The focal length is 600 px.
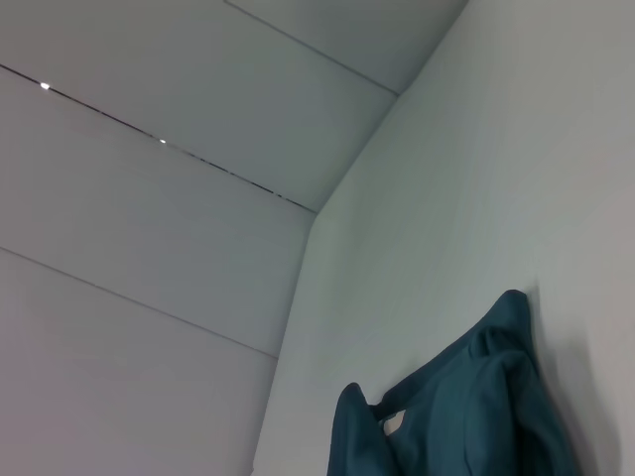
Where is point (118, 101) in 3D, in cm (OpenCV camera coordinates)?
(-42.3, -28.7, 125.1)

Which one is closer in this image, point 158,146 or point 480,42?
point 480,42

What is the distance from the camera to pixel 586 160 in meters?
0.460

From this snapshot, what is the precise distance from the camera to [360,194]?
1.092m

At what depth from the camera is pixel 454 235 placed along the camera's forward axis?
628 mm

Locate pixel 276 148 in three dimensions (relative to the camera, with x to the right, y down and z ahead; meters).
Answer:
(-0.100, -0.196, 1.275)

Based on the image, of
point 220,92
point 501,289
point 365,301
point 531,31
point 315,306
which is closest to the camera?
point 501,289

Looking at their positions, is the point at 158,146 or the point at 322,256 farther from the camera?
the point at 158,146

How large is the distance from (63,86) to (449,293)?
39.29 inches

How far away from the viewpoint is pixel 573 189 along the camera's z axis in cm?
45.9

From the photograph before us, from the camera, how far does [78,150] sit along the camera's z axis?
1229 mm

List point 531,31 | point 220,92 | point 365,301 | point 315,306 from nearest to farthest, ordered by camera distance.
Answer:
point 531,31 < point 365,301 < point 315,306 < point 220,92

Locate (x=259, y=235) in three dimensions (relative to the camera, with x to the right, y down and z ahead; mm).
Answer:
(-140, -11, 1311)

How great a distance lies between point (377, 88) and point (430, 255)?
54.0cm

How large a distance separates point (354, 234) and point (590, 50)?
0.539 metres

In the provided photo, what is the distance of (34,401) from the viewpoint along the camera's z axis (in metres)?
0.951

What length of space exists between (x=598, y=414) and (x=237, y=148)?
105.4 centimetres

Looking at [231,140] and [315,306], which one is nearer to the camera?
[315,306]

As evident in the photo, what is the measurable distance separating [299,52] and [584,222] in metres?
0.769

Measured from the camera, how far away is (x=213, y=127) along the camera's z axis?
126.1 centimetres

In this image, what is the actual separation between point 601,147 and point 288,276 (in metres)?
0.892

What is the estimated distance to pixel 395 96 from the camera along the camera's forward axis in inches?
44.10

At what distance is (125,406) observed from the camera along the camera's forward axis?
1.001 m
